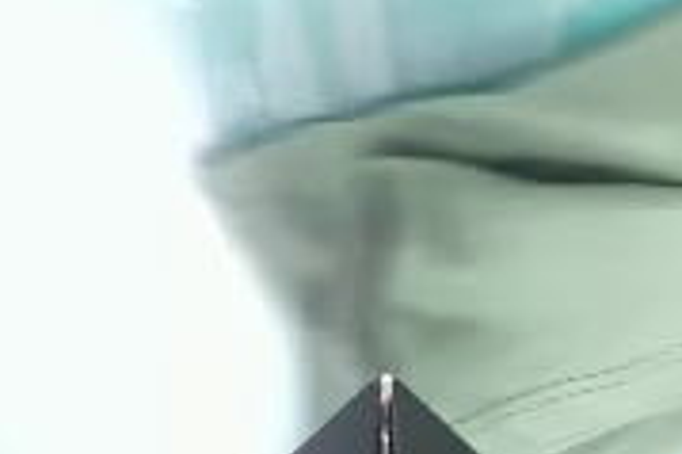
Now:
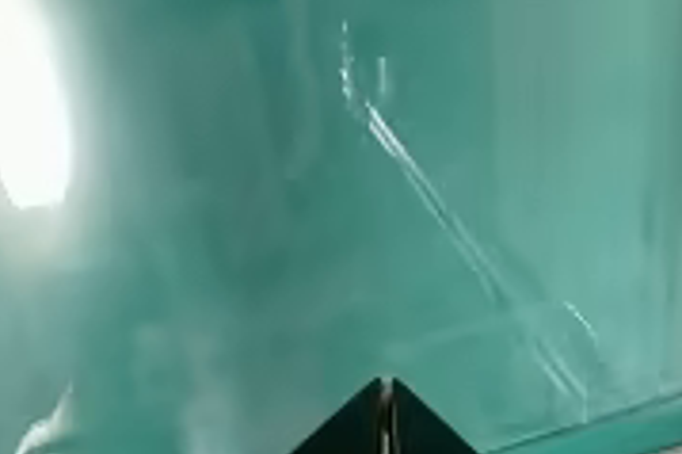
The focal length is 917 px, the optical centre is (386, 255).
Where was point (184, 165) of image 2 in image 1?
out of view
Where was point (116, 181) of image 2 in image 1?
out of view
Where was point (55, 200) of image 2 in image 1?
out of view
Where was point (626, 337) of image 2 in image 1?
out of view
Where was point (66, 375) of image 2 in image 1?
out of view
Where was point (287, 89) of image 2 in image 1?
out of view
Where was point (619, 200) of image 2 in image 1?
out of view
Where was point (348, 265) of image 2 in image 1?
out of view
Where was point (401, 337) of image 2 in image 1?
out of view
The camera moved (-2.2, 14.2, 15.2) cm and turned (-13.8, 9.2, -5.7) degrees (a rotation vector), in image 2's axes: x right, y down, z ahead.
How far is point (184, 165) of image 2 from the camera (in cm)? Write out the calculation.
In image 1: out of view, so can't triangulate
Estimated depth ≈ 30.1 cm
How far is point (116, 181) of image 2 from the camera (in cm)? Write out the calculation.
In image 1: out of view, so can't triangulate
Estimated depth ≈ 29.8 cm
